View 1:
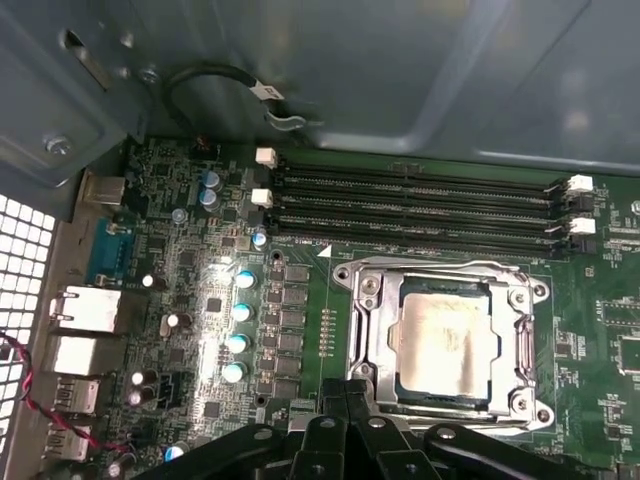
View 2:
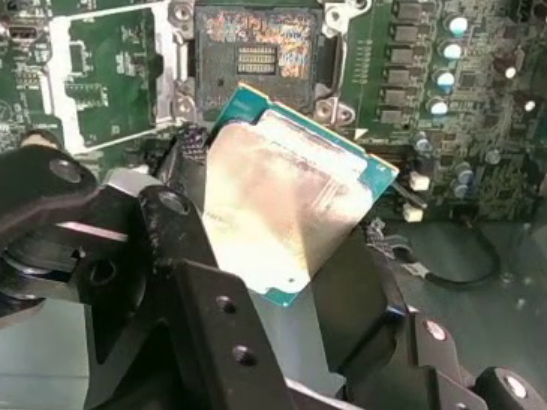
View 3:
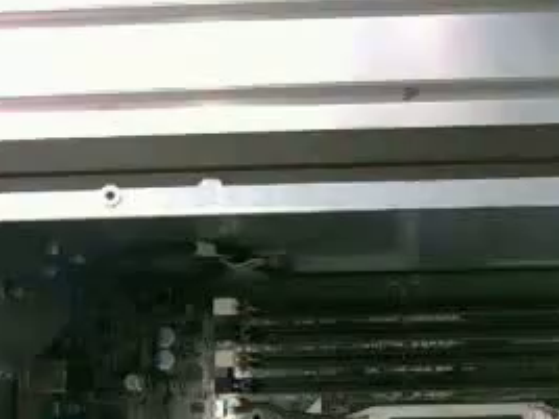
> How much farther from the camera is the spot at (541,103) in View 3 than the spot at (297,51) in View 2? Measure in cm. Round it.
7 centimetres.
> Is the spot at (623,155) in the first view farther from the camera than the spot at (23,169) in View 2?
Yes.
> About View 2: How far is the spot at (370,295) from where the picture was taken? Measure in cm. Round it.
~13 centimetres.
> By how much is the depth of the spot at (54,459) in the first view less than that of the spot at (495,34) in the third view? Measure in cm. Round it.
21 centimetres.
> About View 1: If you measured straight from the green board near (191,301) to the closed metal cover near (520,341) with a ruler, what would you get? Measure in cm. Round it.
~15 centimetres.
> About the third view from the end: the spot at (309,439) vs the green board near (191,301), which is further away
The green board near (191,301).
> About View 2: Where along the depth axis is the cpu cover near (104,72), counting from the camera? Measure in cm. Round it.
~29 centimetres.
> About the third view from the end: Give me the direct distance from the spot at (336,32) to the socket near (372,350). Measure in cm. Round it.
~13 centimetres.
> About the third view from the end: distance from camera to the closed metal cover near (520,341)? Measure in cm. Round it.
~18 centimetres.
